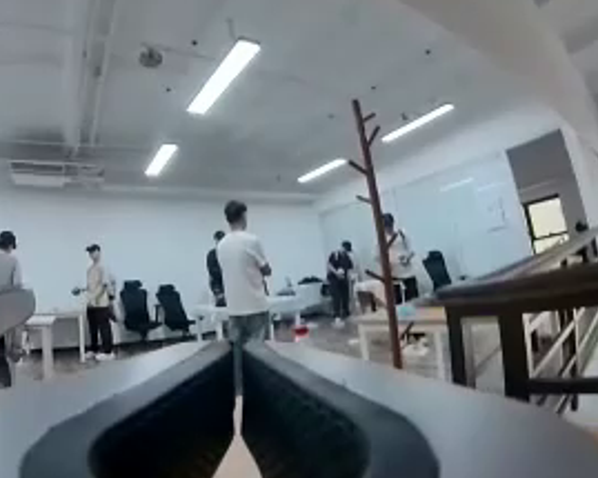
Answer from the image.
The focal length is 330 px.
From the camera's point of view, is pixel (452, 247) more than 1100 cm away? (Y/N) N
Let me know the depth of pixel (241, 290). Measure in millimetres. It's about 2697 mm away.
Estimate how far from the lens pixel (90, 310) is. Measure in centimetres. 470 cm or so.
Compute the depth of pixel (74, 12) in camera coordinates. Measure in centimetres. Pixel (74, 12) sits about 209 cm away.
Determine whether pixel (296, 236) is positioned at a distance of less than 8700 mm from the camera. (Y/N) Y
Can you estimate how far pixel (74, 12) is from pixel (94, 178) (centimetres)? Straight line: 322 cm.
